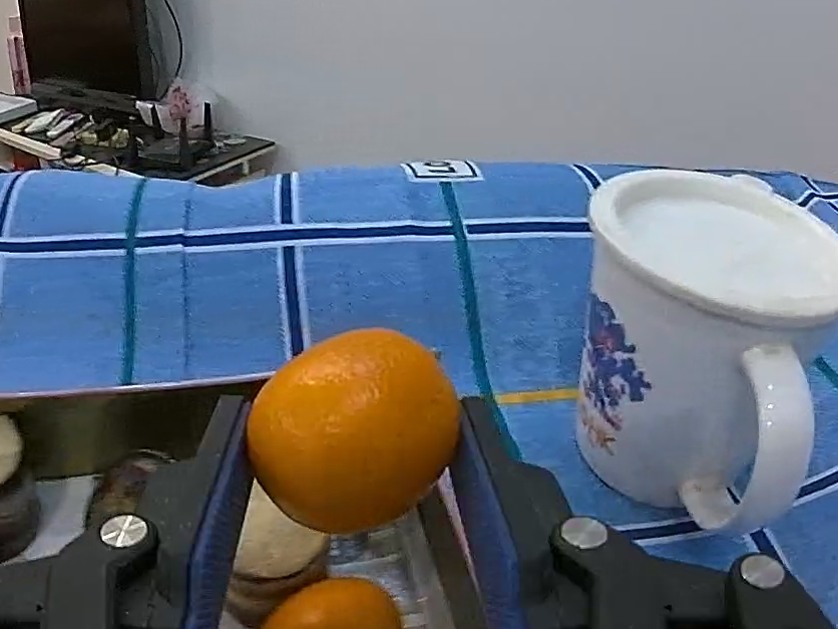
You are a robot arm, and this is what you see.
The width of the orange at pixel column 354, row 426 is 4 cm.
